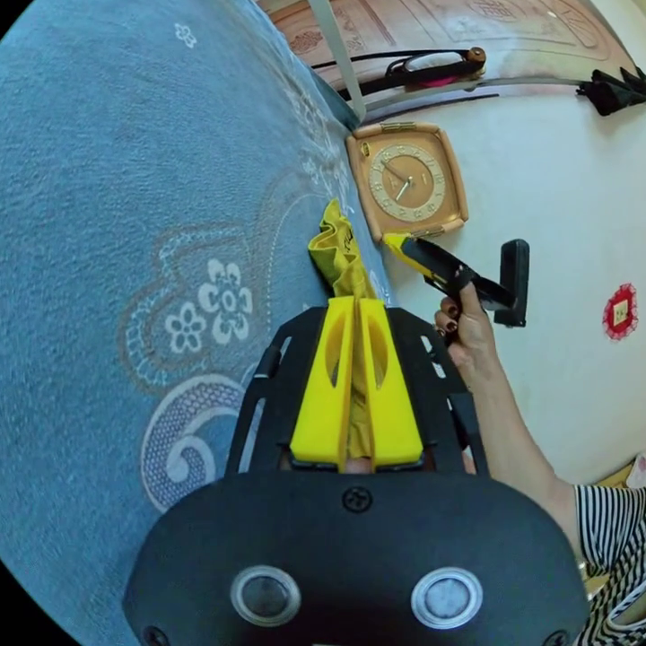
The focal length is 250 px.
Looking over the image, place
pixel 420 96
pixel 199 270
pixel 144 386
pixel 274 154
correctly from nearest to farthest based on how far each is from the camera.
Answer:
pixel 144 386
pixel 199 270
pixel 274 154
pixel 420 96

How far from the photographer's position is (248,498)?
0.05 metres

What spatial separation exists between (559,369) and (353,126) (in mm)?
1904

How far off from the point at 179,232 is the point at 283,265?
14.5cm

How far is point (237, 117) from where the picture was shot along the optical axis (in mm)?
219

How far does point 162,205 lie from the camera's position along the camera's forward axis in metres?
0.14

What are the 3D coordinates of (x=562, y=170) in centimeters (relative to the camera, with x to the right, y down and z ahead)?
(132.1, -86.0, 82.5)

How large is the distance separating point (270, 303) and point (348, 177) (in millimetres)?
856

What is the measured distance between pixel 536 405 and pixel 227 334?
1.99m

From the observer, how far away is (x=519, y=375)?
128.1 cm

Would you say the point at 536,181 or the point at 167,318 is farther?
the point at 536,181

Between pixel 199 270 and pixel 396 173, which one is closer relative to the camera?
pixel 199 270

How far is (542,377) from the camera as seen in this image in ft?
4.04

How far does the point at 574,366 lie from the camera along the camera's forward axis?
44.38 inches

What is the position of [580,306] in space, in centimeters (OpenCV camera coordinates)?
(155.5, -7.8, 101.5)

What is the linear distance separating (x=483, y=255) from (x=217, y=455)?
144.0cm

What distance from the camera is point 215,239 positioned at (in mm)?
184

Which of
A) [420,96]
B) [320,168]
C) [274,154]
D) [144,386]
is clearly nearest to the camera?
[144,386]

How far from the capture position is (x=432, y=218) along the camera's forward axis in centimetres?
108.0

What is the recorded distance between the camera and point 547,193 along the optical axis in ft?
2.98

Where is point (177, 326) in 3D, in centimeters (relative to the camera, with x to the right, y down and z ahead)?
(-9.0, 0.3, 14.2)

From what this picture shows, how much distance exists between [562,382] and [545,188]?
1278mm

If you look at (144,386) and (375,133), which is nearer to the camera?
(144,386)
